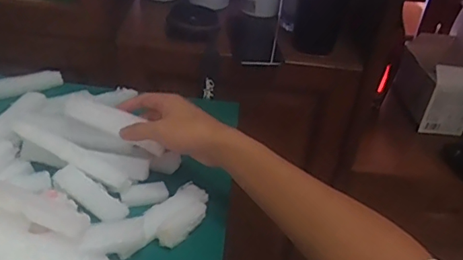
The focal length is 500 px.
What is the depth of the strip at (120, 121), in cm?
58.3
